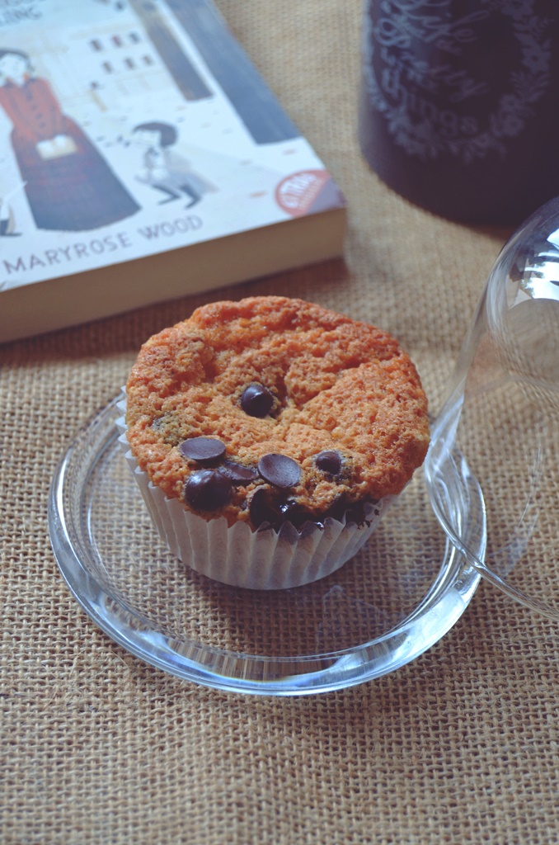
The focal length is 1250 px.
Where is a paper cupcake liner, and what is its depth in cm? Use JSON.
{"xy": [248, 543], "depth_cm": 28.1}
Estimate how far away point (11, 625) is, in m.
0.296
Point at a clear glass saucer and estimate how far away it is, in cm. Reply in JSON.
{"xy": [238, 618], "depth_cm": 29.8}
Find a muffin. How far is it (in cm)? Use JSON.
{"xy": [272, 436], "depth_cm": 28.9}
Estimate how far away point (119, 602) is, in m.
0.294
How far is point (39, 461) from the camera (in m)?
0.326
